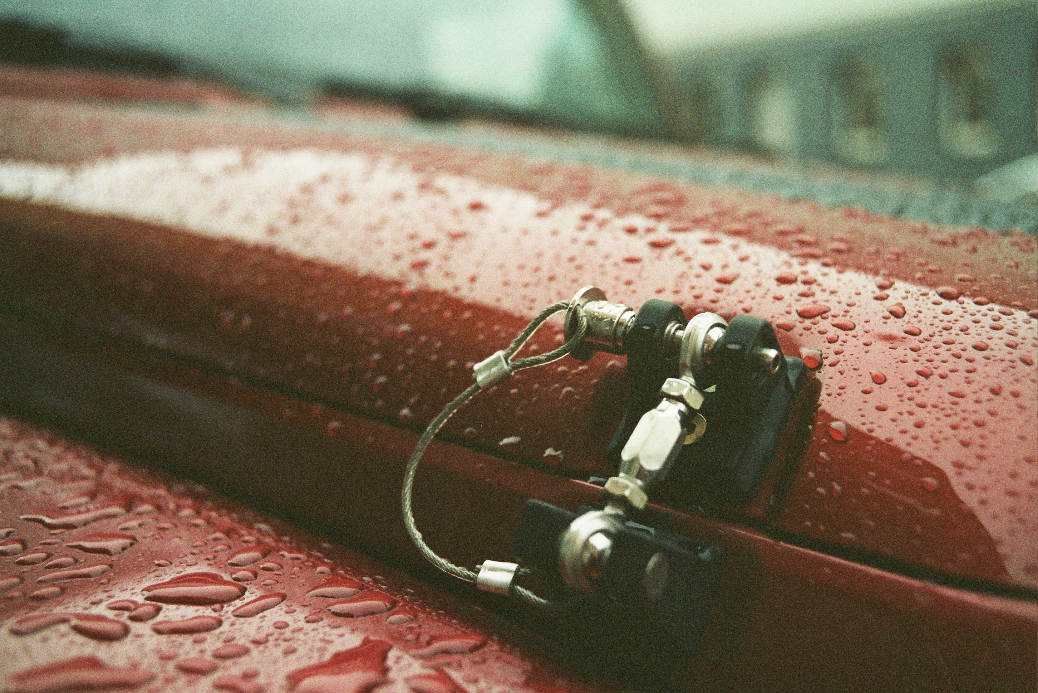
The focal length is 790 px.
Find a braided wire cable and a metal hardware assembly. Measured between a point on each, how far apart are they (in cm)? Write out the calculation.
Braided wire cable: at (451, 413), depth: about 21.7 cm
Metal hardware assembly: at (654, 433), depth: about 18.6 cm
Difference across the image: about 5.0 cm
Depth difference = 21.7 - 18.6 = 3.1 cm
Straight-line distance = sqrt(difference across the image^2 + depth difference^2) = sqrt(5.0^2 + 3.1^2) = 5.9 cm
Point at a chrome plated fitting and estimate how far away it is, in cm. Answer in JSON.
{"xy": [587, 548], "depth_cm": 17.7}
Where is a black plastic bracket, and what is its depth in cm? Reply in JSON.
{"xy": [630, 580], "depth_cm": 17.8}
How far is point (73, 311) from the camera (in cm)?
30.2
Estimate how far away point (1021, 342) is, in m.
0.20
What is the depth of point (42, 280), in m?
0.31
